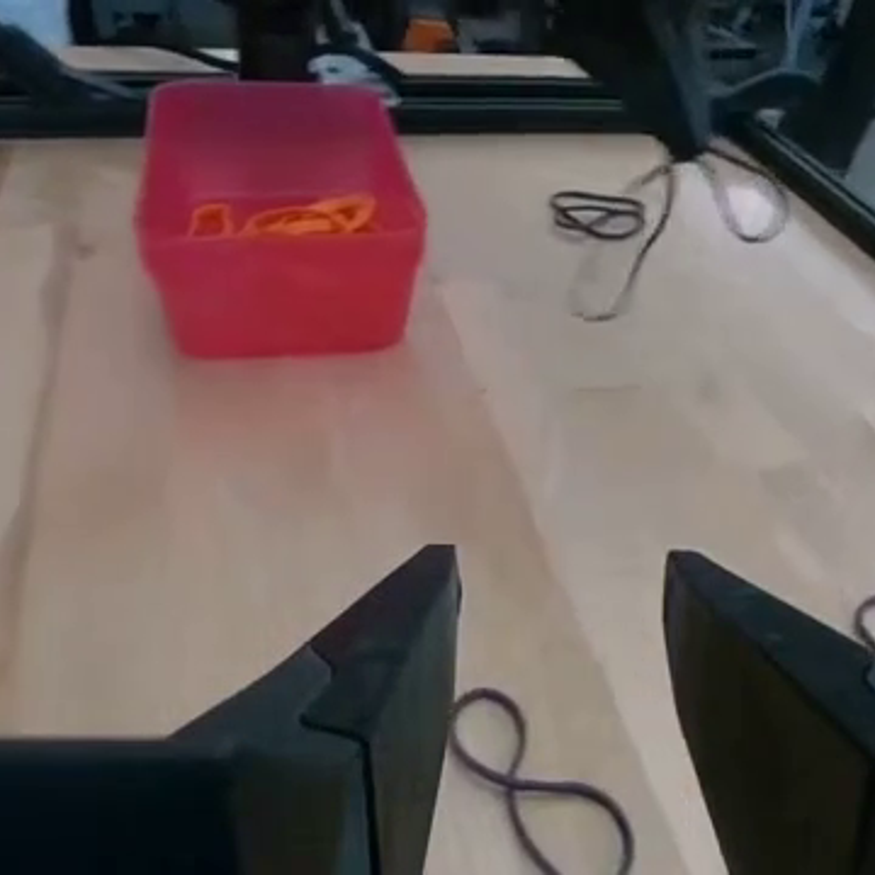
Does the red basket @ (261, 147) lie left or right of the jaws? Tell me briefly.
Left, judging by the image.
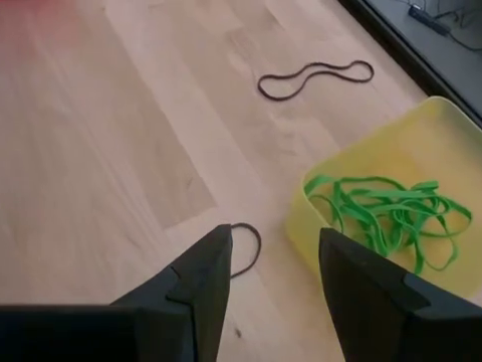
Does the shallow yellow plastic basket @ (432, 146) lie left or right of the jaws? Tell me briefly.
Right, judging by the image.
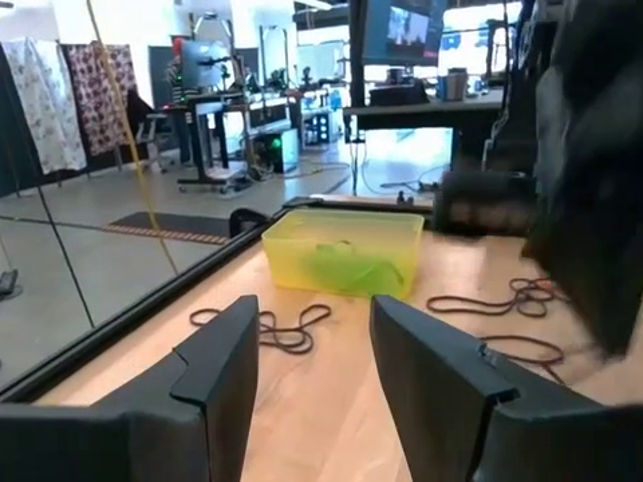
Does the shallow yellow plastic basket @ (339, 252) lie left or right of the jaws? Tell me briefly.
Right, judging by the image.
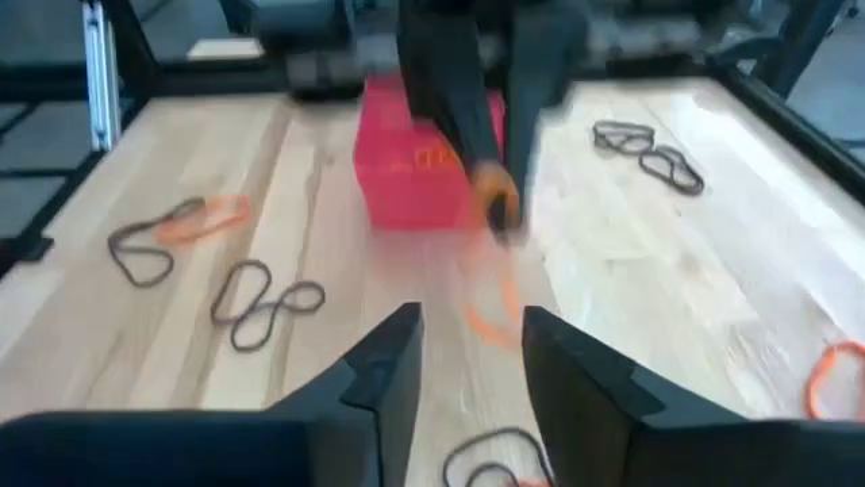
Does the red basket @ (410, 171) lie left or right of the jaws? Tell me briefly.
Left, judging by the image.
